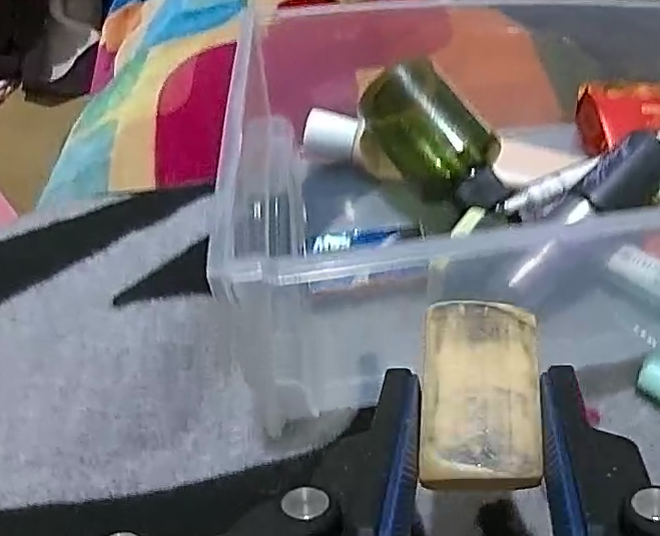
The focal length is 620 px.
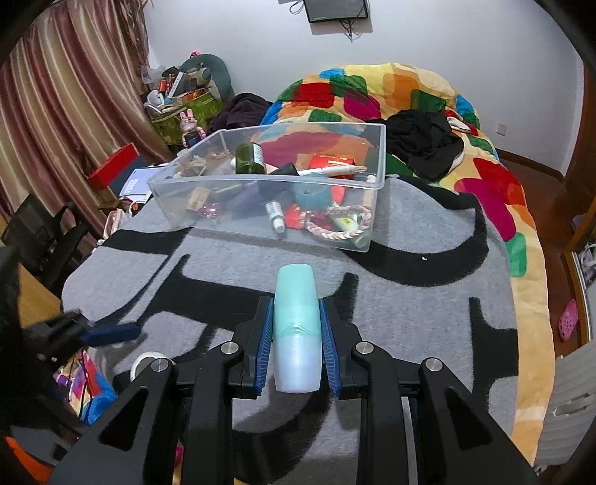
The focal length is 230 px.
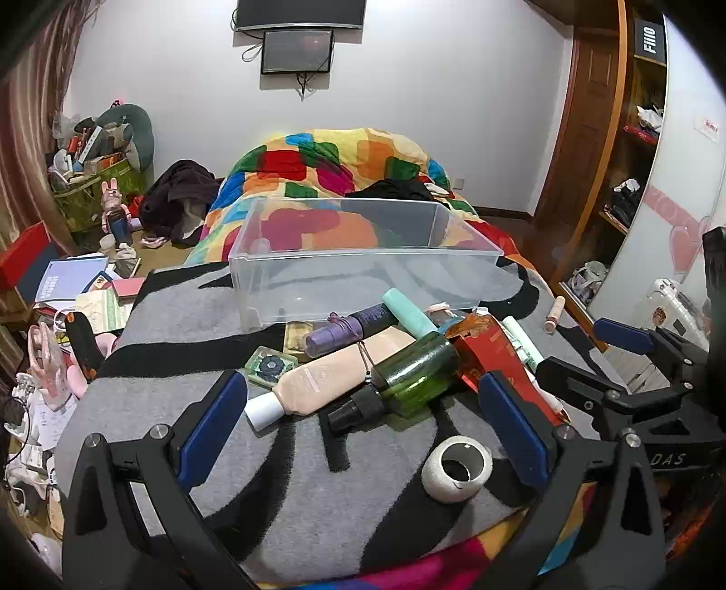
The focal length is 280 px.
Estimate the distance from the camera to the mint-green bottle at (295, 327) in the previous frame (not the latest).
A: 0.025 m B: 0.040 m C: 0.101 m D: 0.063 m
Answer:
C
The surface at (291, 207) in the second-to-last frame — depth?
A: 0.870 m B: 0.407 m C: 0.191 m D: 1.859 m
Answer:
C
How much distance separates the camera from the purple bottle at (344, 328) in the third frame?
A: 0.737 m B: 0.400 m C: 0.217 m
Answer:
C
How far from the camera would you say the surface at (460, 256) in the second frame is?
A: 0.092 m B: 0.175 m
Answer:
B
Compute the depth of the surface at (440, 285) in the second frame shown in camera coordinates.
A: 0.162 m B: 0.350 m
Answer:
A
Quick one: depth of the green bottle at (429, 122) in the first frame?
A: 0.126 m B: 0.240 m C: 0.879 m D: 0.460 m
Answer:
B
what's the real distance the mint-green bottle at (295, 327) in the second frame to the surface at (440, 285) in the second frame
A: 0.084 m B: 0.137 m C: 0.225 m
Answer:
B
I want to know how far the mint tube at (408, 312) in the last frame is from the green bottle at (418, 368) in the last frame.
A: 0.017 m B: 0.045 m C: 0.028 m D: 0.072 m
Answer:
D
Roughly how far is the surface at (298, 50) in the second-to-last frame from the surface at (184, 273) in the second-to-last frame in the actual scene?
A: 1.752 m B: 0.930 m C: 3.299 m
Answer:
A
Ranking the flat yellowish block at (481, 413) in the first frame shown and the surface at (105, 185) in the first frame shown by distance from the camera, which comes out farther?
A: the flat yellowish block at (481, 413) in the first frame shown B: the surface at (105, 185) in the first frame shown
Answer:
B
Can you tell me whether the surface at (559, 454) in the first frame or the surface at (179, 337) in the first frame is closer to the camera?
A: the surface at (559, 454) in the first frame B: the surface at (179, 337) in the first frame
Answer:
A
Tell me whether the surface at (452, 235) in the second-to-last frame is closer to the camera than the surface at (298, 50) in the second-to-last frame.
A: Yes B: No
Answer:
A
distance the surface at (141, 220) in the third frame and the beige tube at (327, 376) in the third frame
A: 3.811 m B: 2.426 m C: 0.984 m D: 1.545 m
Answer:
C
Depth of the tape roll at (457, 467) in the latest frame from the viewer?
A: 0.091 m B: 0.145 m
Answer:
B
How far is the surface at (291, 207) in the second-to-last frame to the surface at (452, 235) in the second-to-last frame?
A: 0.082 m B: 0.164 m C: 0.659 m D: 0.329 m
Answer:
B
